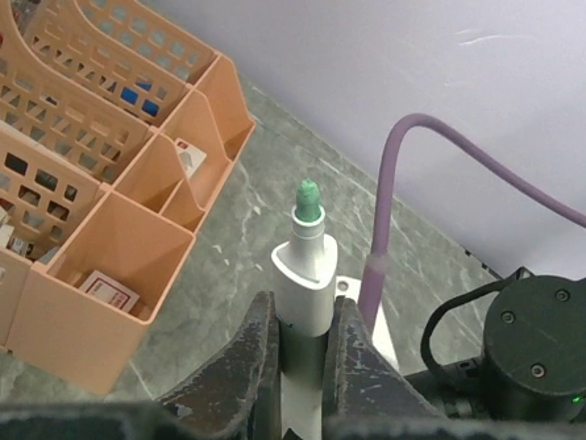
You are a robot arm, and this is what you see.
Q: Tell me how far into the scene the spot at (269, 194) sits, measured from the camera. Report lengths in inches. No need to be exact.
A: 24 in
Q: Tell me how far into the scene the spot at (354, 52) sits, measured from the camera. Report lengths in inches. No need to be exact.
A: 29 in
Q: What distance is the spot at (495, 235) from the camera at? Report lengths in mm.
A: 759 mm
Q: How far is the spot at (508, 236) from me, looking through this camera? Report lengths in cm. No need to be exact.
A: 75 cm
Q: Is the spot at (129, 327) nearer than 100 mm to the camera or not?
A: no
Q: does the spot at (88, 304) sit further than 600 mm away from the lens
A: no
